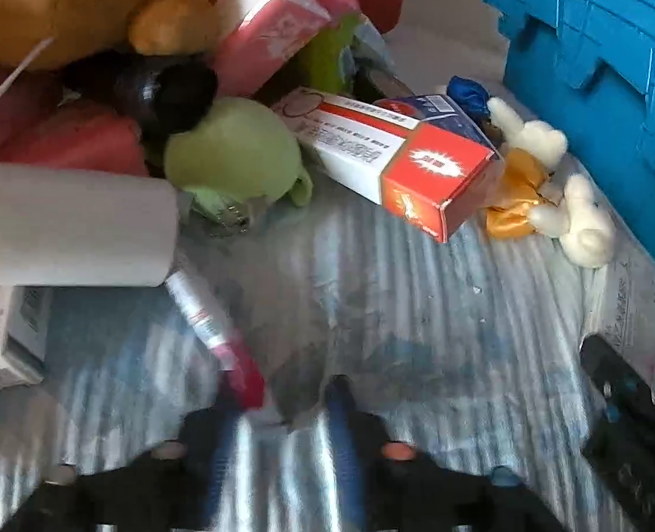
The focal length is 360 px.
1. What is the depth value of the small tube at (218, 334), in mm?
106 millimeters
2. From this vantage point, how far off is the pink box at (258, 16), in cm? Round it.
12 centimeters
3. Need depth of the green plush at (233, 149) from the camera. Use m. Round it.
0.14 meters
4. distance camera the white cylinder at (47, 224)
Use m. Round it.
0.08 meters
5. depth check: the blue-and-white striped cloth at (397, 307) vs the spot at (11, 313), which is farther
the blue-and-white striped cloth at (397, 307)
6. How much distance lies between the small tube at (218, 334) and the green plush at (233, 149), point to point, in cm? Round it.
8 centimeters
